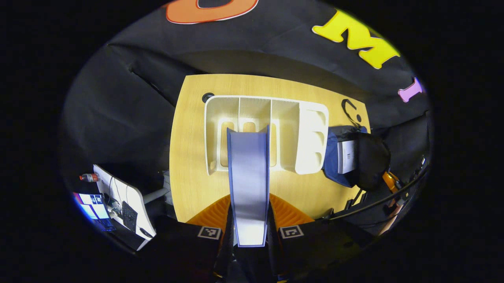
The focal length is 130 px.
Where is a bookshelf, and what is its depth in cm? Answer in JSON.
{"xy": [264, 133], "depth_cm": 12.0}
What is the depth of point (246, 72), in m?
0.48
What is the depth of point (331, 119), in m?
0.52
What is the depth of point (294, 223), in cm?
7.8
